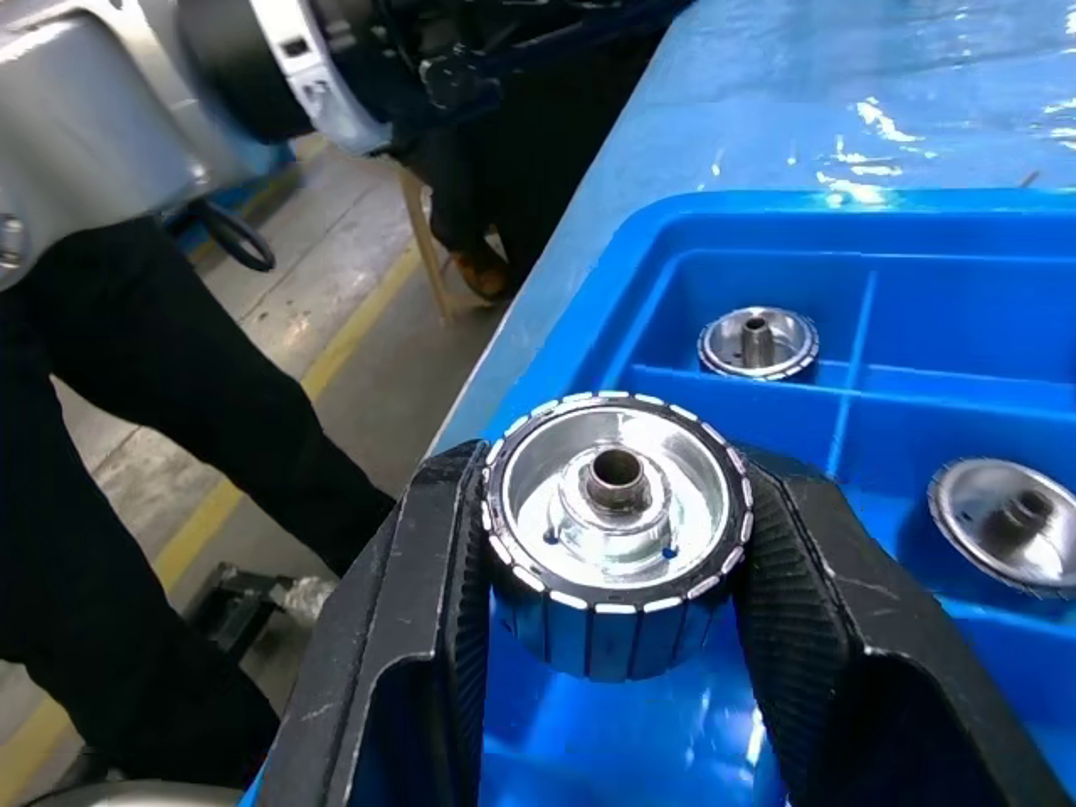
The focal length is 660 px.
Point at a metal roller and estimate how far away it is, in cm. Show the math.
Location: (617, 503)
Endpoints: (617, 392), (617, 680)
Apparent size = 680 − 392 = 288 px
True size ≈ 3.8 cm
Depth = focal length × true size ÷ apparent size = 660 × 3.8 ÷ 288 = 8.7 cm
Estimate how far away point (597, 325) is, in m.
0.171
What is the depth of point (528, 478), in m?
0.088
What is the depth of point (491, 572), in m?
0.083
